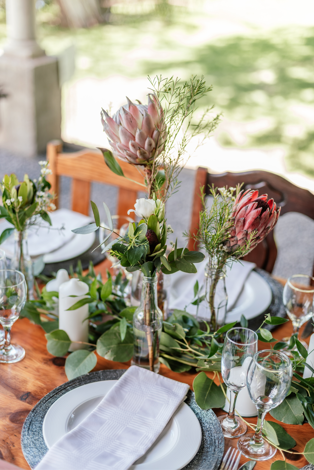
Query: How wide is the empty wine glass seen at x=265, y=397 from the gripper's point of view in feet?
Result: About 0.2 ft
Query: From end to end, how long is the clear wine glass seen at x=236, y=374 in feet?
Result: About 0.6 ft
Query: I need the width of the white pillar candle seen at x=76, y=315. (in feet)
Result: About 0.2 ft
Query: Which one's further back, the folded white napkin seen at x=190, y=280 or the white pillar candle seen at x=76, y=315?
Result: The folded white napkin
